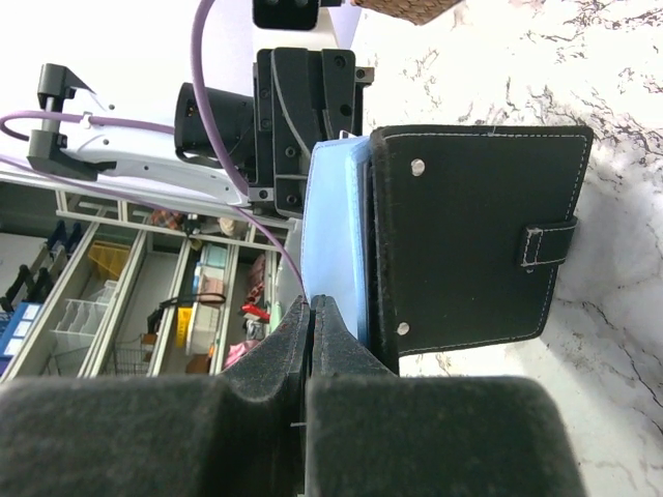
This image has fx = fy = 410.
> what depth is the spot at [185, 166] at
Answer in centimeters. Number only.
50.9
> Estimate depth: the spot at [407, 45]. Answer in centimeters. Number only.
45.5
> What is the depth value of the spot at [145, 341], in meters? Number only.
2.406
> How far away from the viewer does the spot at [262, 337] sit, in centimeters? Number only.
264.9
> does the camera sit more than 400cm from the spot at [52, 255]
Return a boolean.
False
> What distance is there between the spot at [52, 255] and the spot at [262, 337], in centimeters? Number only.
151.3
